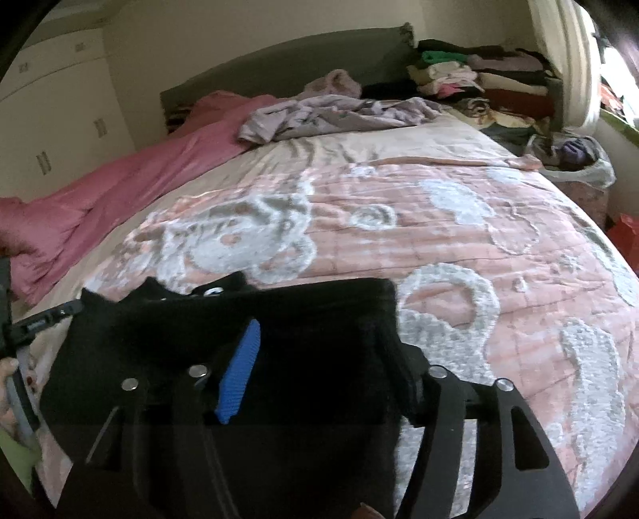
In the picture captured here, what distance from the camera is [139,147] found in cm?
192.9

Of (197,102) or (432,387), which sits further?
(197,102)

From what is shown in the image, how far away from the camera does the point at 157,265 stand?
0.314 meters

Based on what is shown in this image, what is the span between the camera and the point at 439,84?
38.05 inches

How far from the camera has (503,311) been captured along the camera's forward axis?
0.508 feet

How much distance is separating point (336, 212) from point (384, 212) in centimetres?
6.2

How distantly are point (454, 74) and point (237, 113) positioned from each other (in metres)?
1.222

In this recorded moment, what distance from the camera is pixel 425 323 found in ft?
0.557

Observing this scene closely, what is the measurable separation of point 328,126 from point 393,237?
0.594 metres

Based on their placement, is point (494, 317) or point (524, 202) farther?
point (524, 202)

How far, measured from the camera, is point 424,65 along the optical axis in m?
1.020

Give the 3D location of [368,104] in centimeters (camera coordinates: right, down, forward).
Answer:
(17.3, -54.3, 70.8)

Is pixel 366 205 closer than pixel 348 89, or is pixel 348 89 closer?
pixel 366 205

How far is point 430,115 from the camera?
63.7cm

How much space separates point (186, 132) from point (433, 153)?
1.525m

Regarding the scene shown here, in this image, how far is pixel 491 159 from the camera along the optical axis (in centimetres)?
37.6

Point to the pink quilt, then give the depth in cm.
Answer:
(459,239), 23.1 cm

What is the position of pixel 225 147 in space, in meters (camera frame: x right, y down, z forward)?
(-0.322, -0.401, 0.748)
